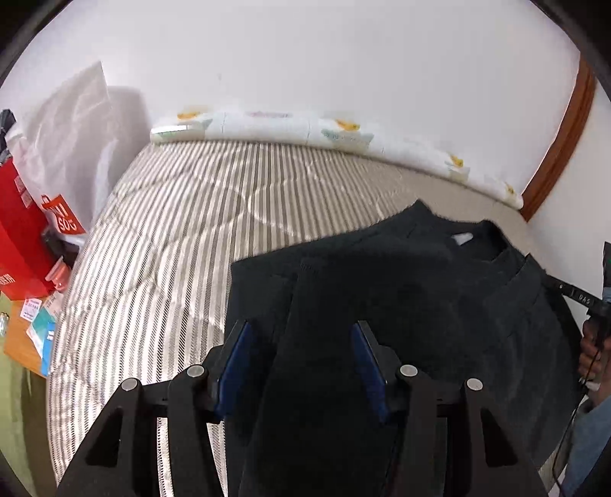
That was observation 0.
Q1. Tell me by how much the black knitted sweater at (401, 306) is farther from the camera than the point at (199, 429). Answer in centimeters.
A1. 12.0

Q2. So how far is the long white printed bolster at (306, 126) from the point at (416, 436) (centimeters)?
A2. 34.8

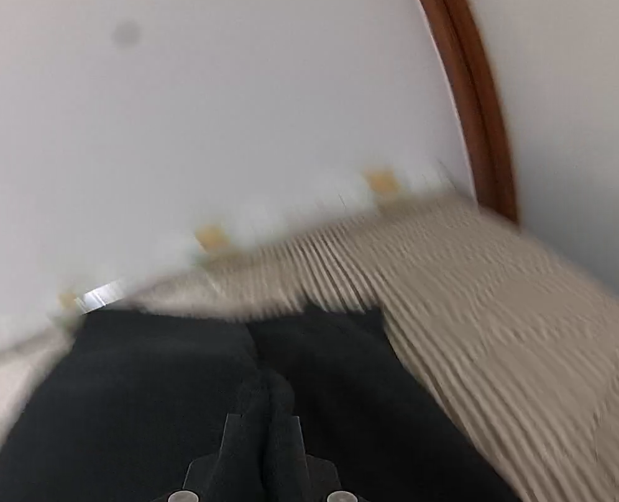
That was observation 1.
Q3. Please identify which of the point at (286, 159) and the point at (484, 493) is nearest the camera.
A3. point at (484, 493)

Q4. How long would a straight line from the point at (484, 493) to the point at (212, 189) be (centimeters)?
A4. 50.6

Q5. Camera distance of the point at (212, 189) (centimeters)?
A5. 54.3

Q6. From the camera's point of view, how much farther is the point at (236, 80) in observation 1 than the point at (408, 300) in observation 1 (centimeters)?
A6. 18.0

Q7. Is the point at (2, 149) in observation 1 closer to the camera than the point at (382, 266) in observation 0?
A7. No.

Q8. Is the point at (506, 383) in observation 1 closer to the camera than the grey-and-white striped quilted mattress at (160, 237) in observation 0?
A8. No.

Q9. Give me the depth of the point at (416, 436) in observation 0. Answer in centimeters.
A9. 4.5

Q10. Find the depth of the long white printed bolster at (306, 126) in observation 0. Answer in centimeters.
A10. 29.3

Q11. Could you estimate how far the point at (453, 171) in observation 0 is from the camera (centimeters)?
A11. 35.2

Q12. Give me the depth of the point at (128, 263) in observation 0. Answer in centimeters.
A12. 15.9

